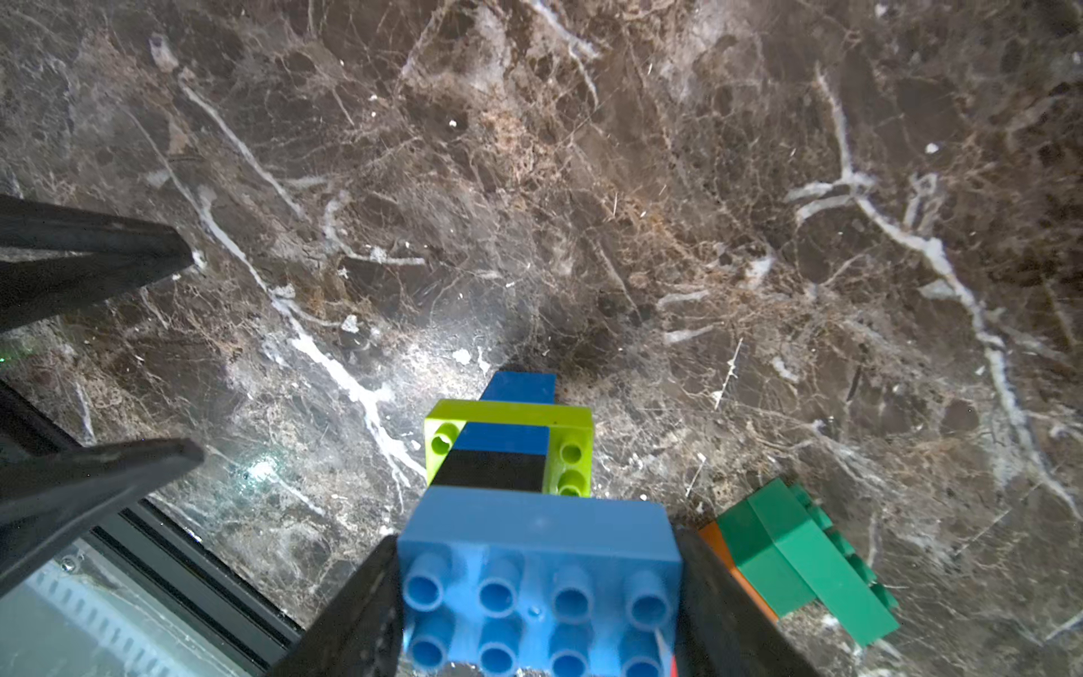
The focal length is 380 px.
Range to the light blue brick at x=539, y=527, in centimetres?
9.0 centimetres, roughly.
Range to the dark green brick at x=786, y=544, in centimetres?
16.6 centimetres, roughly.
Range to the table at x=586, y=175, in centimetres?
17.5 centimetres, roughly.
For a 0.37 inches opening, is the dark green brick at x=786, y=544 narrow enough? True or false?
False.
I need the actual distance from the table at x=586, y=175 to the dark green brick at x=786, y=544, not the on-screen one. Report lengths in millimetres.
176 millimetres or so.
